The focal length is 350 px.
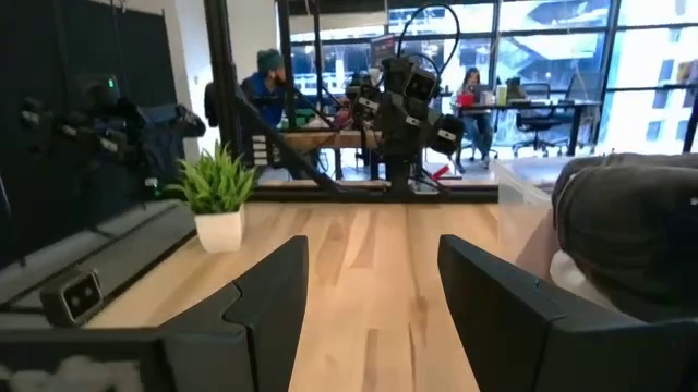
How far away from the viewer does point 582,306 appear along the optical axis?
6.3 centimetres

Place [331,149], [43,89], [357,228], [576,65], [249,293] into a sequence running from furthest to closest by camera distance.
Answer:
[576,65]
[43,89]
[331,149]
[357,228]
[249,293]

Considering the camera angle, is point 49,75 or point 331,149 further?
point 49,75

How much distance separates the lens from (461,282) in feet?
0.289

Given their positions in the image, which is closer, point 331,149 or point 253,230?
point 253,230

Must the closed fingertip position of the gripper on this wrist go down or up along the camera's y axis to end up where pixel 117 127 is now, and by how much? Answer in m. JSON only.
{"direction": "up", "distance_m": 0.161}

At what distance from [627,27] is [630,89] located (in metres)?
0.711

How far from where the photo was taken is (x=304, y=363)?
340 mm

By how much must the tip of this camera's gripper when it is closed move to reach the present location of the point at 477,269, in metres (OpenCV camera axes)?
(0.019, -0.002, -0.029)

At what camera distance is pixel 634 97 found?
4.225m

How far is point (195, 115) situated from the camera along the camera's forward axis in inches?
42.22

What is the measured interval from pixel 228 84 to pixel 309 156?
3.854ft

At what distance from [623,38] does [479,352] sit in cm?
549.1

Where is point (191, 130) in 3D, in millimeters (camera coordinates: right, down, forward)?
(-462, -195, 1033)

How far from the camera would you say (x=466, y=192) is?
0.770 meters

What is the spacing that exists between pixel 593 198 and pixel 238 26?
4257 mm

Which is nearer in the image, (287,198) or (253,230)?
(253,230)

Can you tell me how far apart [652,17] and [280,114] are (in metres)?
4.534

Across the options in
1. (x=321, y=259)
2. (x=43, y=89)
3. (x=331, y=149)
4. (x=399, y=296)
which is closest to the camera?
(x=399, y=296)

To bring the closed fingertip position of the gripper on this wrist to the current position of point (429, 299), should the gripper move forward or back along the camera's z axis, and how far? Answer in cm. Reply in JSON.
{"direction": "forward", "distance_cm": 32.0}

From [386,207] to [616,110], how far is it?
489.4 cm

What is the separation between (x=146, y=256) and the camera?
0.563 m

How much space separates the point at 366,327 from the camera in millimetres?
386

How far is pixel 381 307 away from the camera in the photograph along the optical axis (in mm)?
418

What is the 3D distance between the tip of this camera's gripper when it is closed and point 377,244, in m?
0.476

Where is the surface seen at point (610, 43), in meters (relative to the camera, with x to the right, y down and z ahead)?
(3.101, -1.824, 4.146)

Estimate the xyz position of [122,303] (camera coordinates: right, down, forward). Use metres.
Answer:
(-0.287, 0.135, 0.444)
